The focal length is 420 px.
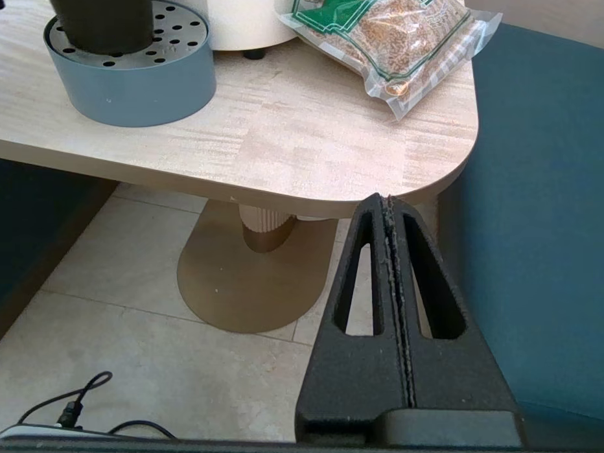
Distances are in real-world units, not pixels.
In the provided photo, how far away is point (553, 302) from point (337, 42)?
50.8 centimetres

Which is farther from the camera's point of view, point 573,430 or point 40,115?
point 573,430

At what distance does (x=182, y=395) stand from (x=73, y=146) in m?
0.720

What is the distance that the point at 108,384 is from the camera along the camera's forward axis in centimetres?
92.4

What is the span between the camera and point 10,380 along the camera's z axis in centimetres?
93.2

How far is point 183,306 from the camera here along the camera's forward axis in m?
1.038

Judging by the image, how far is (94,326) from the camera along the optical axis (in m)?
1.003

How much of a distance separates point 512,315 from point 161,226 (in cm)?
92.2

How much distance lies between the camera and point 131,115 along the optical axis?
1.109 ft

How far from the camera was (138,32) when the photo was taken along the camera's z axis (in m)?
0.324

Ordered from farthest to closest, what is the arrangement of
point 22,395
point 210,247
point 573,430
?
point 210,247
point 22,395
point 573,430

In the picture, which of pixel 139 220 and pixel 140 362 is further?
pixel 139 220

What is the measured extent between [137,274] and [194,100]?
83.2cm

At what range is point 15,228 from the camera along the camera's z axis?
90.5cm

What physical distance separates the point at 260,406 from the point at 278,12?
0.770 meters

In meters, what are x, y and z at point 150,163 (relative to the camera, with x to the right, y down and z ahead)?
(-0.110, -0.046, 0.321)

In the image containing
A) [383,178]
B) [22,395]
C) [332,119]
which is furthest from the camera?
[22,395]

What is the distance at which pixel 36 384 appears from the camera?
3.037 feet

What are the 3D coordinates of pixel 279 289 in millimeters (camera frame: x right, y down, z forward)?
(-53, 157, 1055)

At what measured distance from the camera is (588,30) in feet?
3.718

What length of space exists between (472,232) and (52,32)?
627mm

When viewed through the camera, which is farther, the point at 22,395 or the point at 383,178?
the point at 22,395

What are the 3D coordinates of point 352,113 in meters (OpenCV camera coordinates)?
(0.046, -0.102, 0.376)
